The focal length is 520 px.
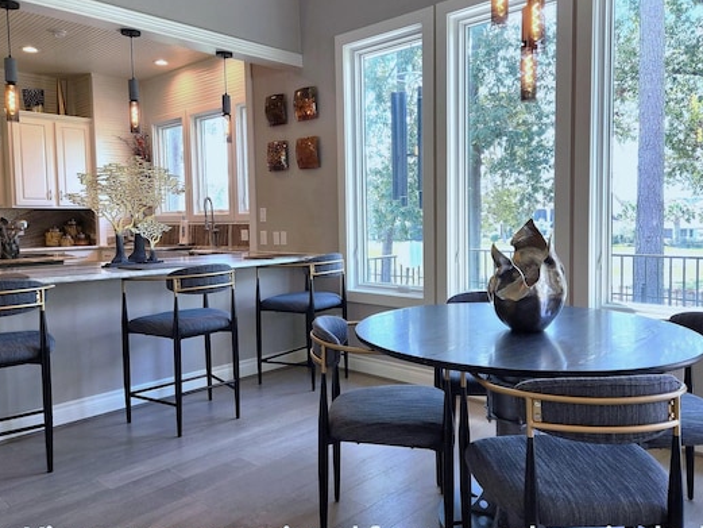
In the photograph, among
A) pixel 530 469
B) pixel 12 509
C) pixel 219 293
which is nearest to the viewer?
pixel 530 469

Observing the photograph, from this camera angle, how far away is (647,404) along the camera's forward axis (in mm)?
1246

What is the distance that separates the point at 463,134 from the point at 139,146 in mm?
4790

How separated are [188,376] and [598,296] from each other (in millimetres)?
2838

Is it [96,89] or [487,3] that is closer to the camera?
[487,3]

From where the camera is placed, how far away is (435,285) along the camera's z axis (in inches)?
143

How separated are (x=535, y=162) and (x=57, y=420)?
328 cm

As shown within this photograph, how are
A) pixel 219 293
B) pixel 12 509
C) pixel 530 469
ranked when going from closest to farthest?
1. pixel 530 469
2. pixel 12 509
3. pixel 219 293

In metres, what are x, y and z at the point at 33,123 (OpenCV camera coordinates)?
(-3.71, -1.64, 6.21)

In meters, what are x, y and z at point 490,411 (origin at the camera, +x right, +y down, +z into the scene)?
(0.52, 0.55, 1.93)

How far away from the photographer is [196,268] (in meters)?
3.09

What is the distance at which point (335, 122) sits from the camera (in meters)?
4.18

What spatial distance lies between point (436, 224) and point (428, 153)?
50cm

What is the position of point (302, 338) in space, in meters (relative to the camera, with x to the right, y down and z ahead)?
(-0.41, 0.64, 4.55)

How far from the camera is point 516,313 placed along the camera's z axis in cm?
183

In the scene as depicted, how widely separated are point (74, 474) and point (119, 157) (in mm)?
5138

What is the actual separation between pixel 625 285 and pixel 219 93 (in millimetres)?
4690

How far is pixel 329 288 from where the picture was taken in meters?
4.41

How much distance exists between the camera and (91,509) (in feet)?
7.59

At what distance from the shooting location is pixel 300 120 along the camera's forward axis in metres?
4.43

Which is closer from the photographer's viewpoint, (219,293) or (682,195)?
(682,195)

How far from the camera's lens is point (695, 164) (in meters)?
2.58

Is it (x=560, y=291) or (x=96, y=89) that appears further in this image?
(x=96, y=89)
